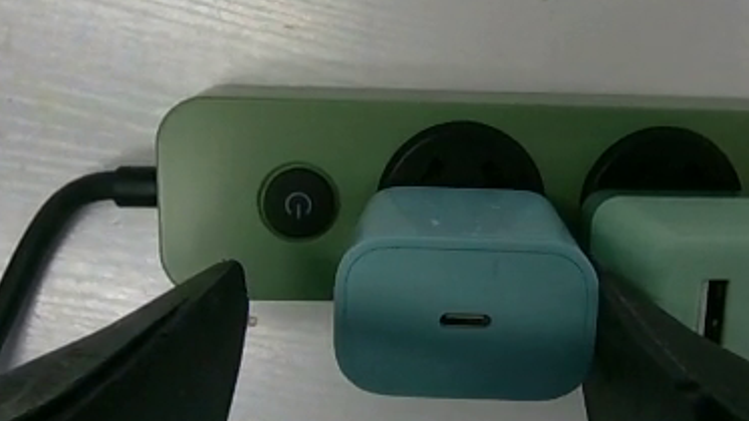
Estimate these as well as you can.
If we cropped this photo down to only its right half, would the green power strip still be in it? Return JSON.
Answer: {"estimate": "yes"}
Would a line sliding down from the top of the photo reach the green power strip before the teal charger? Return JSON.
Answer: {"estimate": "yes"}
